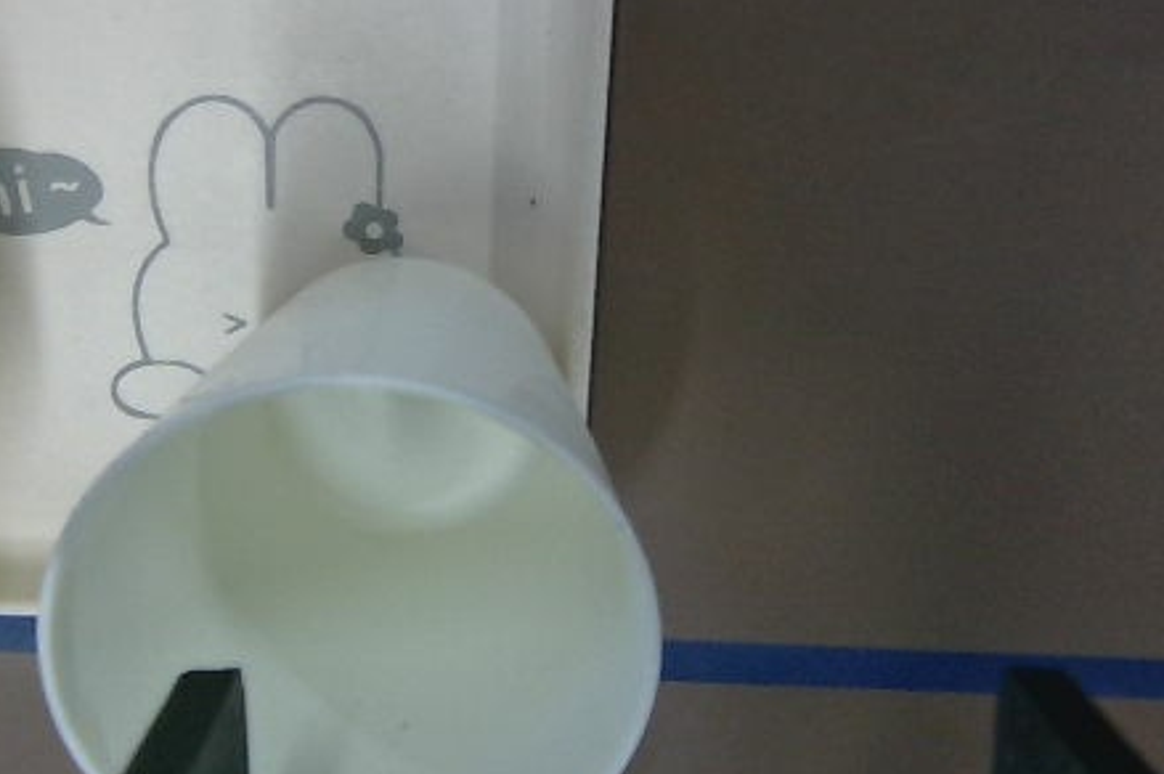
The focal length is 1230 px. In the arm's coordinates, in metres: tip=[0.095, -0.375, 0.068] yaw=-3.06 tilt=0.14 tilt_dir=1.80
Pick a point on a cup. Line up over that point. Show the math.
Cup: at (375, 523)
Spot straight below the gripper: (632, 692)
Offset right in the image: about -0.043 m
Offset up in the image: about -0.016 m, after correcting for the viewing angle (in raw pixels, the point is above the landing spot)
Image right, in the arm's axes = (cos(yaw), sin(yaw)) = (cos(-3.06), sin(-3.06)) = (-0.997, -0.082)
Image up, in the arm's axes = (-sin(yaw), cos(yaw)) = (0.082, -0.997)
Move = offset right * image right + offset up * image up = -0.043 * (-0.997, -0.082) + (-0.016) * (0.082, -0.997) = (0.042, 0.019) m
New position = tip + move = (0.095, -0.375) + (0.042, 0.019) = (0.137, -0.356) m
Length of the move = sqrt(0.042^2 + 0.019^2) = 0.046 m
Lined up to begin with (within 0.02 m)? 0.046 >= 0.02, so no
